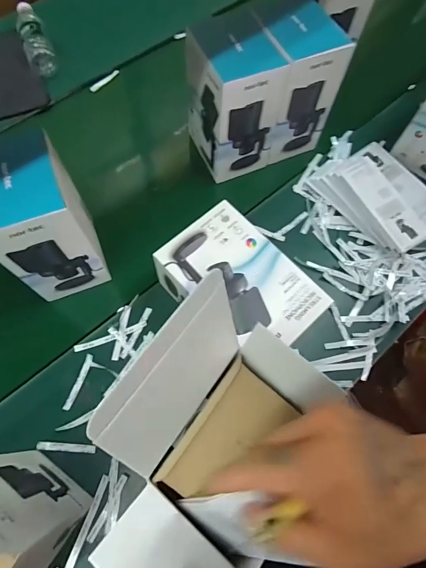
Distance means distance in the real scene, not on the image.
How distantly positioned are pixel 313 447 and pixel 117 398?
0.119 meters

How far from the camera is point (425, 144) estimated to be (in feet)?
2.311

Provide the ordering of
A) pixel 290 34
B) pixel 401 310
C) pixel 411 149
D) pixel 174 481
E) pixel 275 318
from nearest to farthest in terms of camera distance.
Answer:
1. pixel 174 481
2. pixel 275 318
3. pixel 290 34
4. pixel 401 310
5. pixel 411 149

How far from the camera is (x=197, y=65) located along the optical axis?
0.578 meters

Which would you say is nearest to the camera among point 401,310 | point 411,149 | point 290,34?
point 290,34

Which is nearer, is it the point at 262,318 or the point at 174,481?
the point at 174,481

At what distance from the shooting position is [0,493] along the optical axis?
358mm

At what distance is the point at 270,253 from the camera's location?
0.540 metres

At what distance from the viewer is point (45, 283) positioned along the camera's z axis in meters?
0.584

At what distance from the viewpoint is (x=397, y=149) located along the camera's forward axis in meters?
0.737

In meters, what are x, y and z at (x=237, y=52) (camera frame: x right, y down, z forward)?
(0.037, -0.357, 0.546)

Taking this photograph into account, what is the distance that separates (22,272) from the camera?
521mm

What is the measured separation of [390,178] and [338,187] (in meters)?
0.109

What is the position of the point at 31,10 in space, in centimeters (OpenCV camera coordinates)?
(-44.8, -67.6, 86.7)

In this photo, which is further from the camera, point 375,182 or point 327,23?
point 375,182

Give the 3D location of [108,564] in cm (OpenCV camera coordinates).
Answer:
(-7.3, 19.6, 25.4)

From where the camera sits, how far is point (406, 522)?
17.9 centimetres

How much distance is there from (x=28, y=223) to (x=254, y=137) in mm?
417

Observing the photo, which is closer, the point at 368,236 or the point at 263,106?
the point at 263,106

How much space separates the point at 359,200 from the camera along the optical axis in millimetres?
664

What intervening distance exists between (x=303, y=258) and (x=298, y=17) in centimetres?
39.6

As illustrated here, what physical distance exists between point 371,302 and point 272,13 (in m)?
0.518

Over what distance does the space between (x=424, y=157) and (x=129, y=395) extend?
2.472ft
